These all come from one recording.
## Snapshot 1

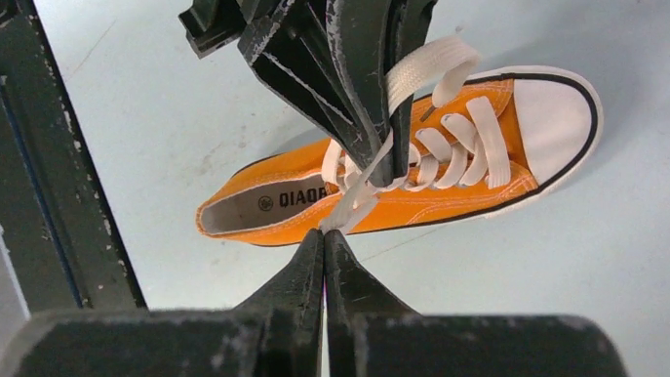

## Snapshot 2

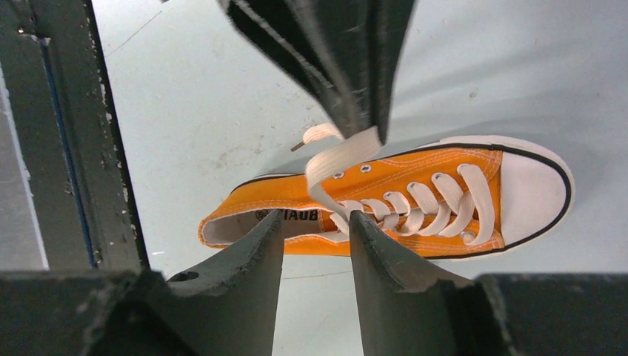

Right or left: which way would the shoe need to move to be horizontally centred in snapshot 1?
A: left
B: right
A: left
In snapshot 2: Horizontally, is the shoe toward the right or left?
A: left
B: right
B: right
